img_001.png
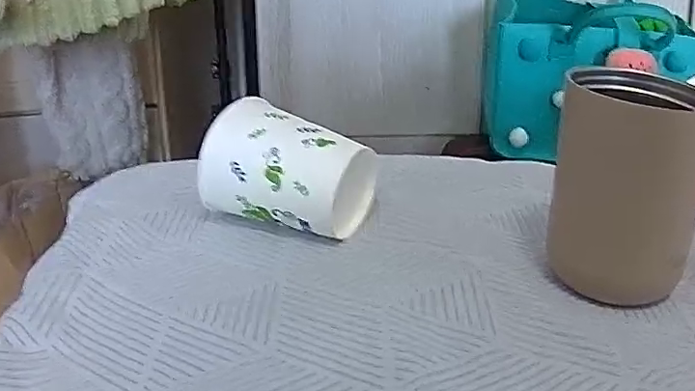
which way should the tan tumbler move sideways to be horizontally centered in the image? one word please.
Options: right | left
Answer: left
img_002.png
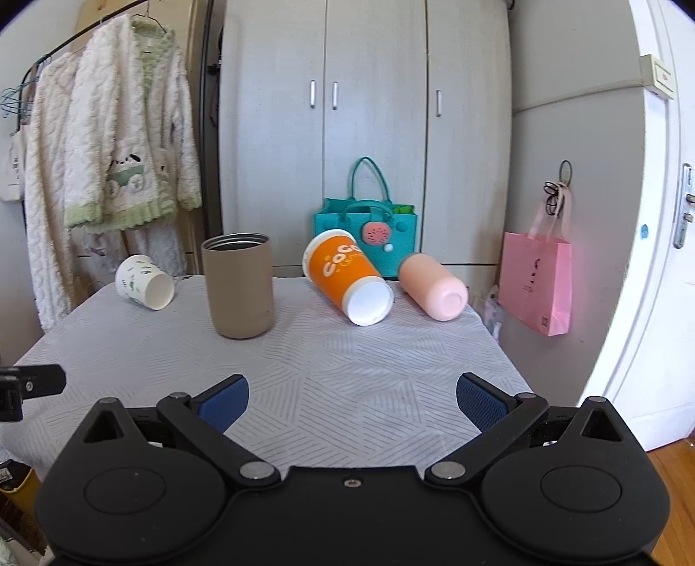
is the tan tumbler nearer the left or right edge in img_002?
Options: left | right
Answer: left
